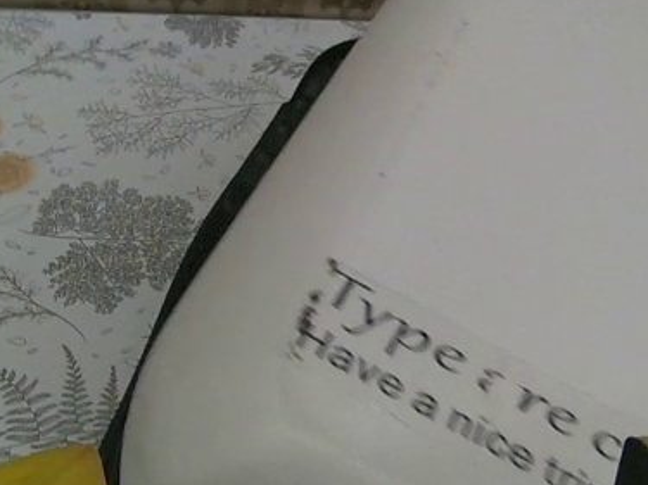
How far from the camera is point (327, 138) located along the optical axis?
0.20 meters

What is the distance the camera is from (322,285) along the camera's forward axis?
165mm

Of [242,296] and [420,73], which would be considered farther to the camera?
[420,73]

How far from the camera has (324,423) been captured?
14.8cm

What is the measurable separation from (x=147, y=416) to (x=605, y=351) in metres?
0.12

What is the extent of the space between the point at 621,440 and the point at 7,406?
29.1 centimetres

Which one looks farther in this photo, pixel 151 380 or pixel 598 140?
pixel 598 140

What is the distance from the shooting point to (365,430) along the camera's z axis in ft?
0.49

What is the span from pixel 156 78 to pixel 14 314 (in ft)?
0.64

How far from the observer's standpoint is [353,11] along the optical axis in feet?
1.89

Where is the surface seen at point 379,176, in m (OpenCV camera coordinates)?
(0.015, -0.018, 0.187)

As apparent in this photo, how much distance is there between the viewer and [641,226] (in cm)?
19.6

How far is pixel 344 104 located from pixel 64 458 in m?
0.14

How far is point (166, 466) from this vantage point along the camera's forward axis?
0.499 ft

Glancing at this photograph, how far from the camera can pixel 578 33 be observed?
242 millimetres

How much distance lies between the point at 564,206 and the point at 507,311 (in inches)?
1.70

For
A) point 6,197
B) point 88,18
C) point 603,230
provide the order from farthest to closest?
1. point 88,18
2. point 6,197
3. point 603,230

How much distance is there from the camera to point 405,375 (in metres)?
0.16

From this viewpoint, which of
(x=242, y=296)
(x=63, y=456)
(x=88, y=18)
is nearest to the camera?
(x=63, y=456)

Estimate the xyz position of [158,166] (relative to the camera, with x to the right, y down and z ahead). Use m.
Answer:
(-0.106, -0.049, 0.434)

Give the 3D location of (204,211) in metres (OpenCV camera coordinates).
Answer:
(-0.074, -0.020, 0.423)

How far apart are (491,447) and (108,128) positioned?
359 millimetres
